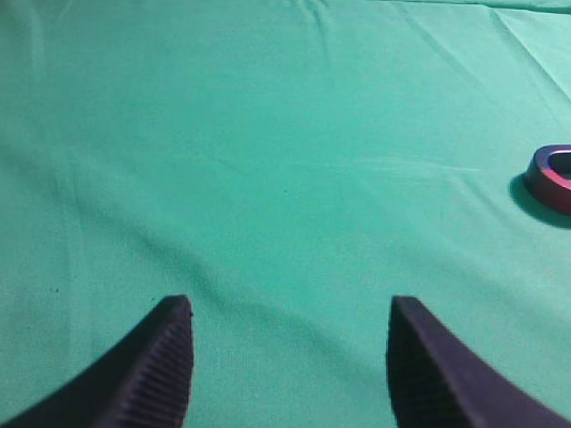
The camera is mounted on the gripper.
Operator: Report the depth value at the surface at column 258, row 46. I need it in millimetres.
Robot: Approximately 463 mm.
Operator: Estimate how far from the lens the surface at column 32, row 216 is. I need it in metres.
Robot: Approximately 0.29 m.
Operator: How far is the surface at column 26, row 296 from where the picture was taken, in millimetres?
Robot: Approximately 247 mm.
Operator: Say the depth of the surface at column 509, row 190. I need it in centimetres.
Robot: Approximately 33 cm.
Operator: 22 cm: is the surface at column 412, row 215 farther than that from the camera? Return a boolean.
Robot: True
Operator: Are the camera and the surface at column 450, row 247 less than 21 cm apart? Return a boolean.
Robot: False
